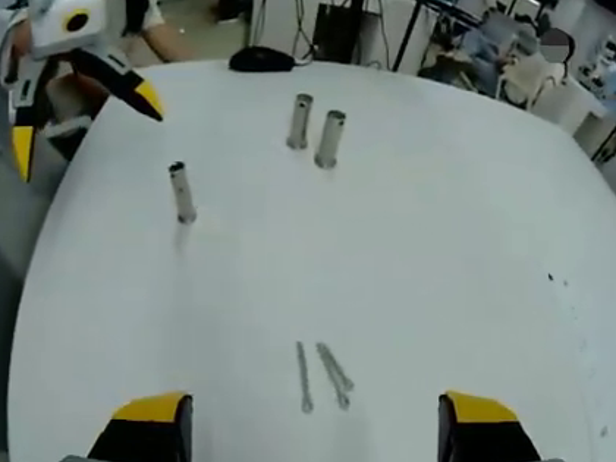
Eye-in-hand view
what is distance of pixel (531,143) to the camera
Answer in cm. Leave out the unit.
53.0
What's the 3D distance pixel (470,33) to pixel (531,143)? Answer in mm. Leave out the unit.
1728
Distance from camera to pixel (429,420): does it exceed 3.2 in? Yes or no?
Yes.
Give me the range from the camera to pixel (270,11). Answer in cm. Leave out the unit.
163.4
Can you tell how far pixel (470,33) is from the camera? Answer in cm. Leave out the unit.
161.3
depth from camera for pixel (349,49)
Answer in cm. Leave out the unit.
78.1
